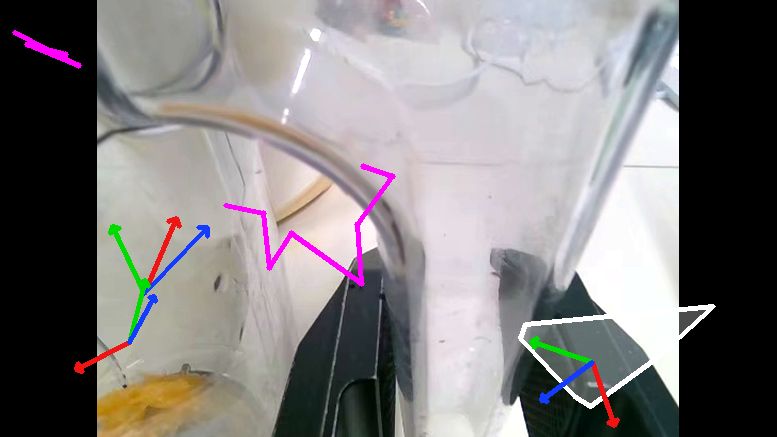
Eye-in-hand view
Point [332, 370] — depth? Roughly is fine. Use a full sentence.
The distance from the camera to point [332, 370] is 60 mm.
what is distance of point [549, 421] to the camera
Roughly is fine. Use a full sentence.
From where the picture was taken, point [549, 421] is about 66 mm away.
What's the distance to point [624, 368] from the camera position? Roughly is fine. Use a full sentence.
The range from the camera to point [624, 368] is 62 mm.
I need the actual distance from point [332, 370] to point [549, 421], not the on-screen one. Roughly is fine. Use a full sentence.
The distance from point [332, 370] to point [549, 421] is 35 mm.
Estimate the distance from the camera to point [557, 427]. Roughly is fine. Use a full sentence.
Along the camera's viewing axis, point [557, 427] is 63 mm out.
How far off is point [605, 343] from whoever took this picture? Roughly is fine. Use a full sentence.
Point [605, 343] lies at roughly 64 mm from the camera.
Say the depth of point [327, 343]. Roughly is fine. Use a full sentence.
Relative to the camera, point [327, 343] sits at a depth of 63 mm.
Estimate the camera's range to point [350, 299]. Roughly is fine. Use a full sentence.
Seen from the camera, point [350, 299] lies at a depth of 69 mm.
